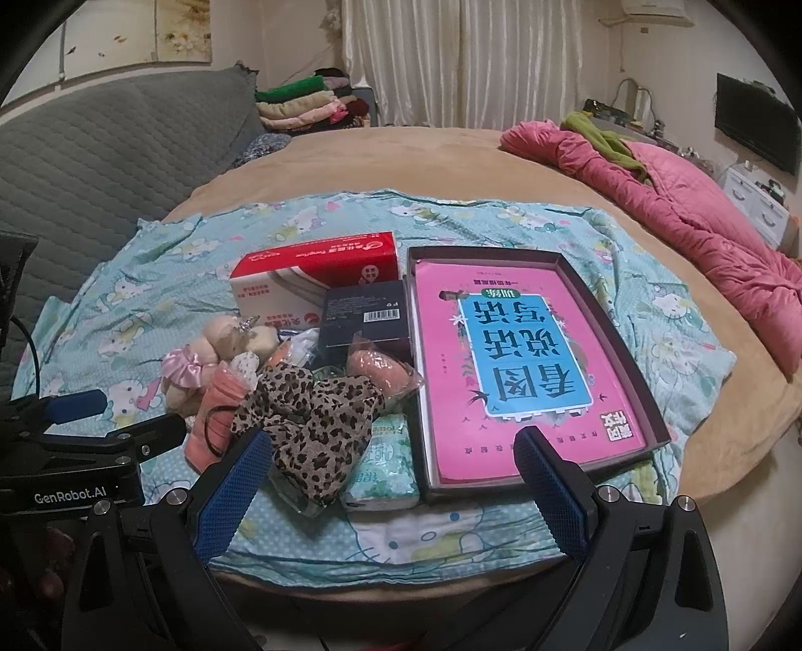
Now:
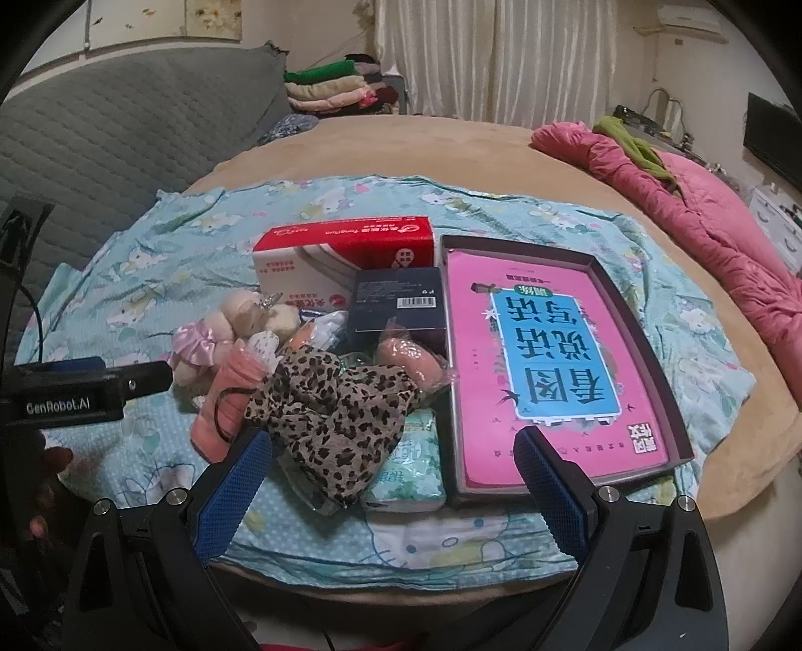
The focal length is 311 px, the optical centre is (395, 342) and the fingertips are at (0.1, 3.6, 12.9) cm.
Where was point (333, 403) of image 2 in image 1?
[307, 413]
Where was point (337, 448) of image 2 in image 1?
[313, 453]
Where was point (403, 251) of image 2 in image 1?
[368, 267]
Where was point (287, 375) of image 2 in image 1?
[266, 391]
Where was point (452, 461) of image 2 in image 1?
[423, 460]
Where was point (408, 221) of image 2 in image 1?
[372, 238]
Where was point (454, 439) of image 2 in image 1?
[425, 439]
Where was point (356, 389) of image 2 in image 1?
[327, 399]
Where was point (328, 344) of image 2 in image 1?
[305, 360]
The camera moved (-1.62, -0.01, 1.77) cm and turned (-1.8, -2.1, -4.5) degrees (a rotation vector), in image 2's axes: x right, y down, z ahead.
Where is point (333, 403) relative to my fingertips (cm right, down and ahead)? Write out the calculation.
Same point in image 1: (307, 413)
Lens distortion: too large to triangulate
Depth ≈ 17.5 cm
Right of the camera = (x − centre x) × depth / focal length = (333 − 395) × 17.5 / 311 = -3.5 cm
Down from the camera = (y − centre y) × depth / focal length = (403 − 342) × 17.5 / 311 = 3.4 cm
From the fingertips = (right, down, depth) − fingertips = (-3.5, 3.4, 17.5) − (0.1, 3.6, 12.9) = (-3.6, -0.2, 4.6) cm
Is that point where the fingertips would close? no
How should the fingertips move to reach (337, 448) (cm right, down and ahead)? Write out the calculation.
Same point in image 1: (313, 453)
Lens distortion: too large to triangulate
Depth ≈ 15.7 cm
Right of the camera ≈ -3.1 cm
Down from the camera ≈ 5.6 cm
From the fingertips = (right, down, depth) − fingertips = (-3.1, 5.6, 15.7) − (0.1, 3.6, 12.9) = (-3.2, 2.0, 2.8) cm
Is that point where the fingertips would close? no
